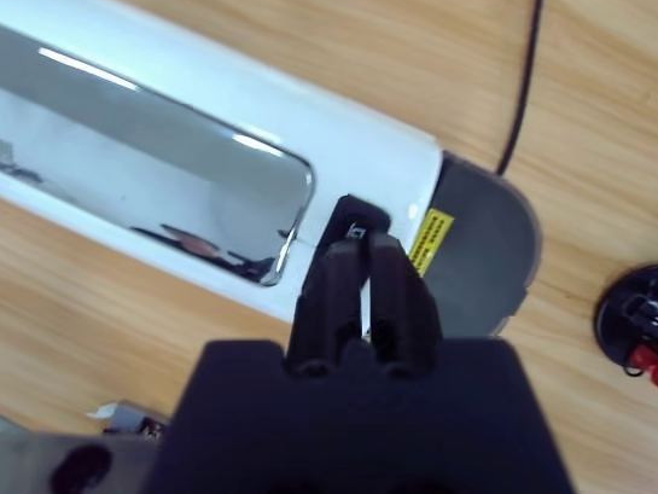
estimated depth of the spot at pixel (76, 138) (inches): 5.2
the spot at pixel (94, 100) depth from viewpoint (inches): 5.1
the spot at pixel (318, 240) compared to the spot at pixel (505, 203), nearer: spot at pixel (318, 240)
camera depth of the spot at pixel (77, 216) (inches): 5.8
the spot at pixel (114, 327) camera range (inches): 16.2
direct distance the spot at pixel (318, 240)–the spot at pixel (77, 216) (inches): 3.7
